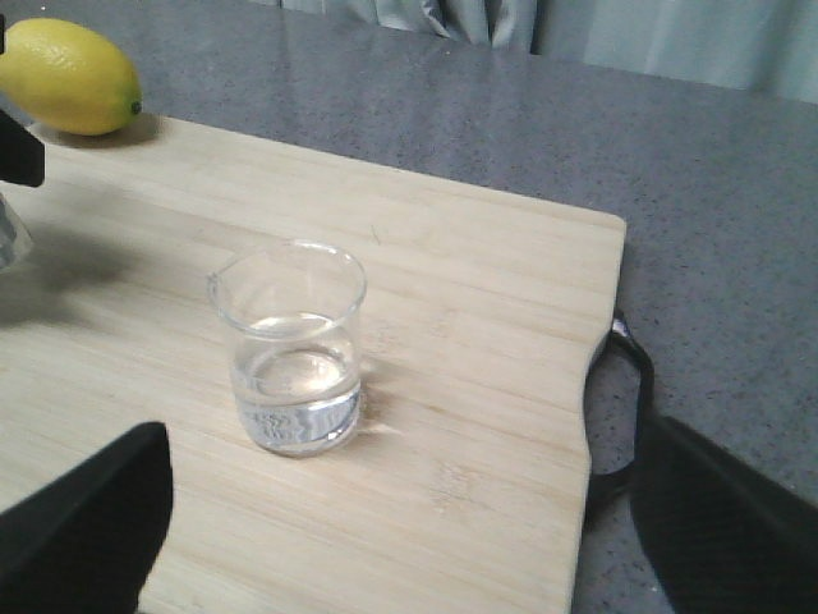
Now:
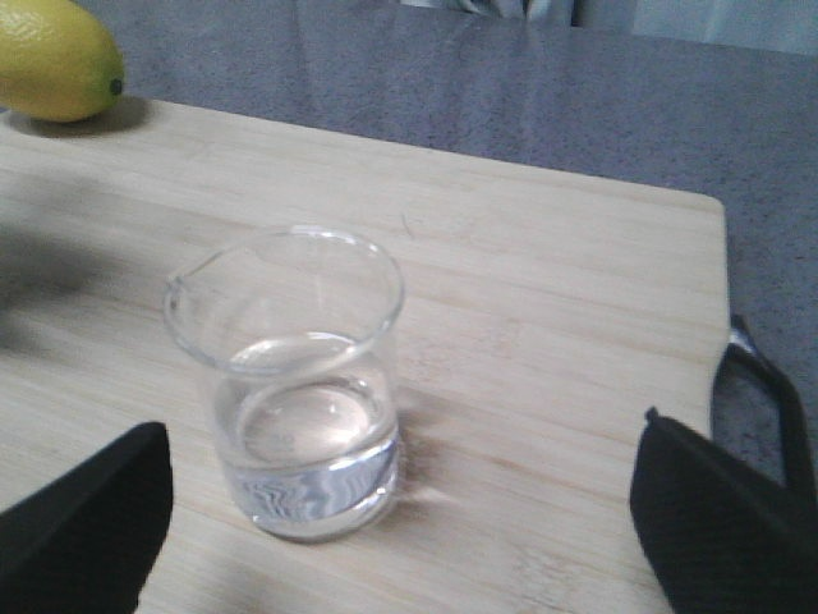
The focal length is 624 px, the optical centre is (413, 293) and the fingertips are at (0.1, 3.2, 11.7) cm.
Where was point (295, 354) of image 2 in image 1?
[292, 326]
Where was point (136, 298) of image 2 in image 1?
[161, 286]
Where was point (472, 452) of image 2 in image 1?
[413, 401]
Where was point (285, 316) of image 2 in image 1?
[285, 301]
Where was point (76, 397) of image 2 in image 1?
[120, 358]
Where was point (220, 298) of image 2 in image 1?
[242, 287]
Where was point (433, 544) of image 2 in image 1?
[381, 459]
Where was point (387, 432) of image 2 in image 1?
[353, 386]
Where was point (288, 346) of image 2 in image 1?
[287, 321]
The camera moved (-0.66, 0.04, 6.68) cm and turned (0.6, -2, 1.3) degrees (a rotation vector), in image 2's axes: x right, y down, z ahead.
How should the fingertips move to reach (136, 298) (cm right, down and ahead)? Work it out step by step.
Same point in image 1: (161, 286)
Lens distortion: small
Corrected for the turn = (161, 286) rotated by (-0.6, 2, -1.3) degrees = (186, 298)
Disparity in x = 186 - 136 = 50 px
Pixels from centre = 186 - 413 = -227 px
Depth = (focal length * move right - pixels from centre * move ahead) / disparity = (624 * (-0.66) - (-227) * 6.68) / 50 = (-411.84 - (-1516.36)) / 50 = 1104.52 / 50 = 22.1 cm
Right of the camera = (x - centre x) * depth / focal length = (136 - 413) * 22.1 / 624 = -9.8 cm
Down from the camera = (y - centre y) * depth / focal length = (298 - 293) * 22.1 / 624 = 0.2 cm
From the fingertips = (right, down, depth) - fingertips = (-9.8, 0.2, 22.1) - (0.1, 3.2, 11.7) = (-9.9, -3.0, 10.4) cm
Between the fingers? no
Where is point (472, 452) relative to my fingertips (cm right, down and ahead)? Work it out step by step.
Same point in image 1: (413, 401)
Lens distortion: small
Corrected for the turn = (413, 401) rotated by (-0.6, 2, -1.3) degrees = (437, 408)
Disparity in y = 408 - 452 = -44 px
Pixels from centre = 408 - 293 = 115 px
Depth = (focal length * move down - pixels from centre * move ahead) / disparity = (624 * 0.04 - 115 * 6.68) / (-44) = (24.96 - 768.2) / (-44) = -743.24 / (-44) = 16.9 cm
Right of the camera = (x - centre x) * depth / focal length = (472 - 413) * 16.9 / 624 = 1.6 cm
Down from the camera = (y - centre y) * depth / focal length = (452 - 293) * 16.9 / 624 = 4.3 cm
From the fingertips = (right, down, depth) - fingertips = (1.6, 4.3, 16.9) - (0.1, 3.2, 11.7) = (1.5, 1.1, 5.2) cm
Between the fingers? no
